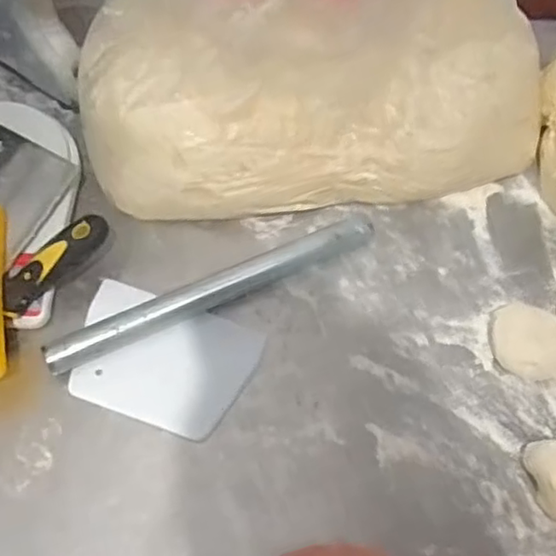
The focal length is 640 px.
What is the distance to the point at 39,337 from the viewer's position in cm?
54.4

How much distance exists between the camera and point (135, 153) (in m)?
0.547

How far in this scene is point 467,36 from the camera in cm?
57.8

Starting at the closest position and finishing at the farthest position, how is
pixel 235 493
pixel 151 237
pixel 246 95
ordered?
1. pixel 235 493
2. pixel 246 95
3. pixel 151 237

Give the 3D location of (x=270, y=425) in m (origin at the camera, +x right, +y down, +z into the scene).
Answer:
(-0.006, 0.116, 0.506)

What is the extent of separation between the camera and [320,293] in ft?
1.847

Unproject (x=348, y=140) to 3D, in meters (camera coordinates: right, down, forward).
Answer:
(0.063, -0.124, 0.576)

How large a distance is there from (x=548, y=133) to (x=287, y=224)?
268 mm

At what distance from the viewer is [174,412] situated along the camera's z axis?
0.508 m

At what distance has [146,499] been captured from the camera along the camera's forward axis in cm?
48.3

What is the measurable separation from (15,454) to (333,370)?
0.257m

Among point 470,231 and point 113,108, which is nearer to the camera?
point 113,108

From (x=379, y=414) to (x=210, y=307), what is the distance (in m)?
0.164

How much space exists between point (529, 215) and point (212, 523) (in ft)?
1.307

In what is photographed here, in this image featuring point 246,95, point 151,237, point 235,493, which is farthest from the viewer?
point 151,237

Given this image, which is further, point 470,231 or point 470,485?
point 470,231

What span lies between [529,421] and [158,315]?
1.024ft

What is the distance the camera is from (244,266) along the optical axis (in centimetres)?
55.2

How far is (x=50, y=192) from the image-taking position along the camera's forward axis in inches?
22.41

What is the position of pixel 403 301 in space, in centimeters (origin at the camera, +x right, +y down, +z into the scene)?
(11.0, 2.0, 56.0)

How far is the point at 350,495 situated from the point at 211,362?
15.1 centimetres

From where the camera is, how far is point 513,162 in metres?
0.609

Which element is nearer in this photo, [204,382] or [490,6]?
[204,382]
